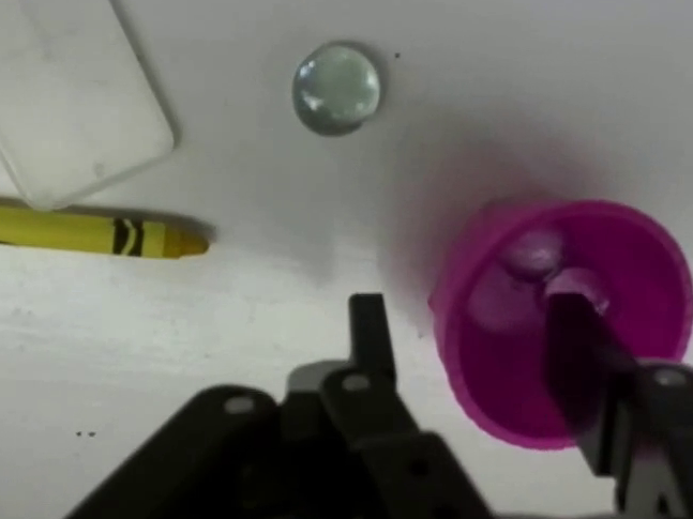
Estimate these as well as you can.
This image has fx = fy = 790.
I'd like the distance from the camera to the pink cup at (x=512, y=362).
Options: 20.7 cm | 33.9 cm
20.7 cm
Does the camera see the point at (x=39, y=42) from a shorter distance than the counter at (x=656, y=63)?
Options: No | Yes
Yes
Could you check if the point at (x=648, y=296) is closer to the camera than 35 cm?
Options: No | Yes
Yes
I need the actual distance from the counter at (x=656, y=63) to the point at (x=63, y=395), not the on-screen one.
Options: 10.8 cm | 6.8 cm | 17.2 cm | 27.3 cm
17.2 cm
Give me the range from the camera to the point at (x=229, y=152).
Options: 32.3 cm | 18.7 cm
18.7 cm
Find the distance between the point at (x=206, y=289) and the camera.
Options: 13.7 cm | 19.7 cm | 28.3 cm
19.7 cm
